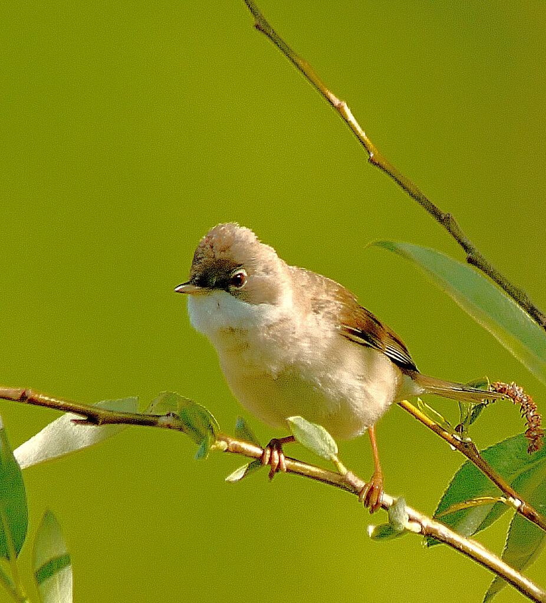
What's the camera depth reading for the bird @ (302,345)?
44.7 centimetres
For this photo, is the surface at (278,405) or the surface at (200,432) closer to the camera?
the surface at (200,432)
Guess how far the surface at (274,275) is from the lens.
45.9 centimetres
